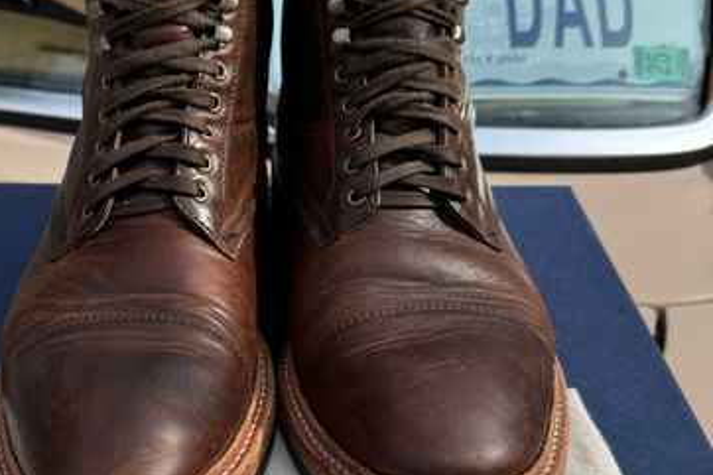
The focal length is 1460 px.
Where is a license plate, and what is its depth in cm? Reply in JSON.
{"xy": [585, 6], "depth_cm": 89.6}
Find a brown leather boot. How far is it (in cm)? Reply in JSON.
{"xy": [150, 253], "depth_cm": 65.6}
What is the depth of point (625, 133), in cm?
89.8
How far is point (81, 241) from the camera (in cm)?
67.8
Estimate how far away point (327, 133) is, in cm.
70.8
